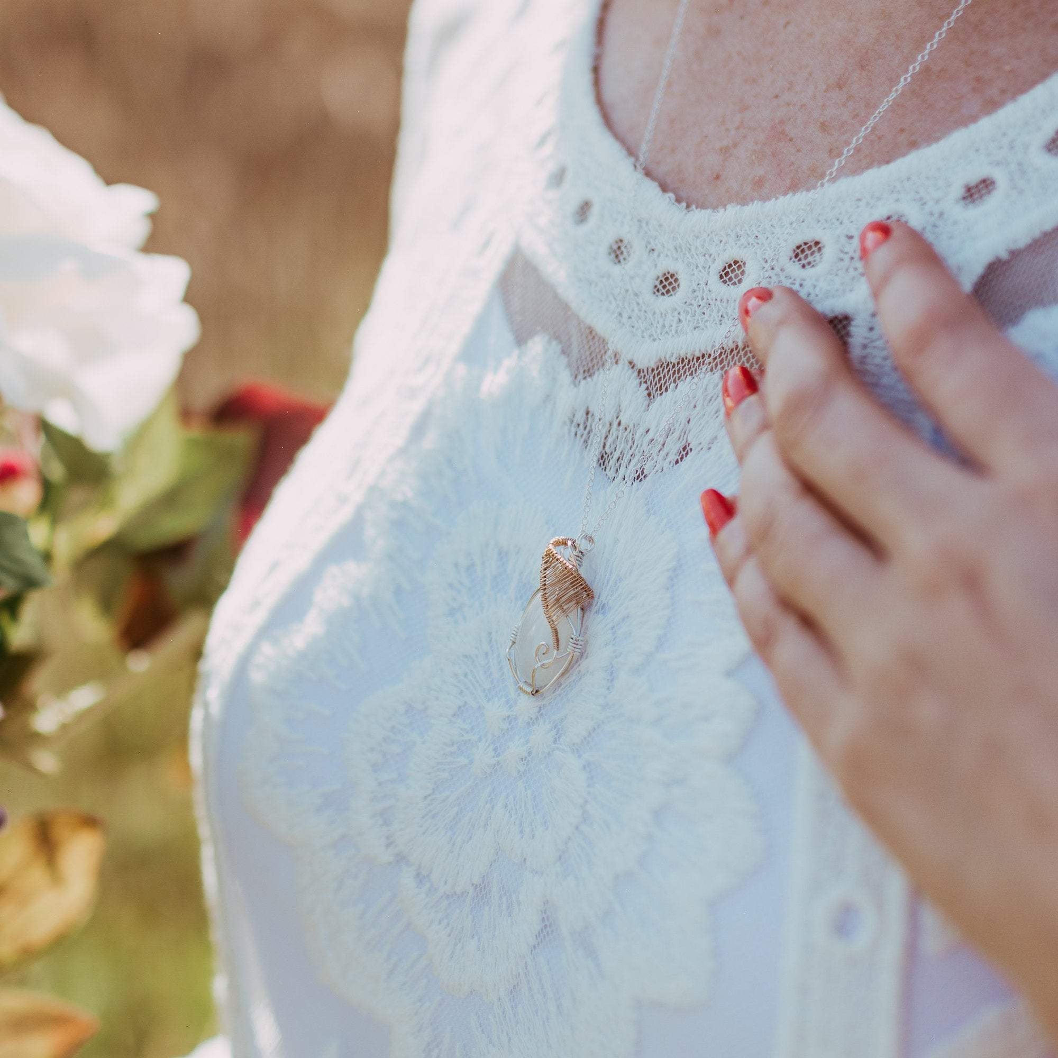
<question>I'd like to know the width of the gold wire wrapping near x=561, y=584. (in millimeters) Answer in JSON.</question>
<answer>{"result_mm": 12}</answer>
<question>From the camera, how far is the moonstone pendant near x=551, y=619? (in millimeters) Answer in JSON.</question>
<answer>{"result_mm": 348}</answer>
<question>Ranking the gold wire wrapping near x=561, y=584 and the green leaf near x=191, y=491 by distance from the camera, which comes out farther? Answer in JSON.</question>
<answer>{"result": "green leaf"}</answer>
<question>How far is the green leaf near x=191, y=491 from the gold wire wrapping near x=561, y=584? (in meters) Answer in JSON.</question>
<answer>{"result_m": 0.164}</answer>
